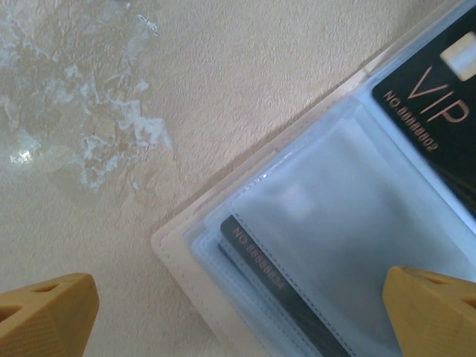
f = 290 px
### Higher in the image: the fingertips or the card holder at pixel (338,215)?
the card holder at pixel (338,215)

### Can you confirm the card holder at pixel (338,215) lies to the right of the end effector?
yes

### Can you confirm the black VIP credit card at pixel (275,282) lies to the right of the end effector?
yes

